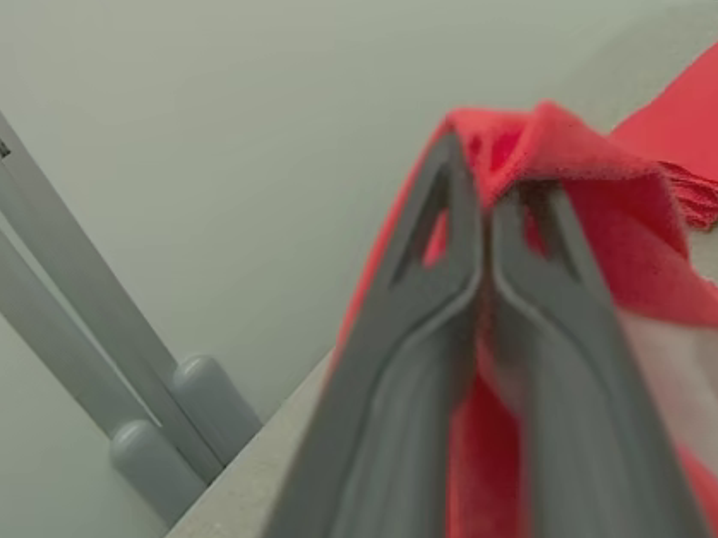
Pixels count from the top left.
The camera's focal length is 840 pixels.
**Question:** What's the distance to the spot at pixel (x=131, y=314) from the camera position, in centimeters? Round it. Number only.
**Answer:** 67

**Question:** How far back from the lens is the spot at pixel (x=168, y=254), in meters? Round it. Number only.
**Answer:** 0.68

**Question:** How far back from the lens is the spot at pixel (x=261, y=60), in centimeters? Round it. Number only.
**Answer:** 69

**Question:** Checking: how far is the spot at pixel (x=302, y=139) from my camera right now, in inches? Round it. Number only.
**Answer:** 29

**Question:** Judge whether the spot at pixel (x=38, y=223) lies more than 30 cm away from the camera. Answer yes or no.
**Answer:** Yes.

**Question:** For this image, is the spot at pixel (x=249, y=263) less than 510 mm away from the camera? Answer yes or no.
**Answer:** No.

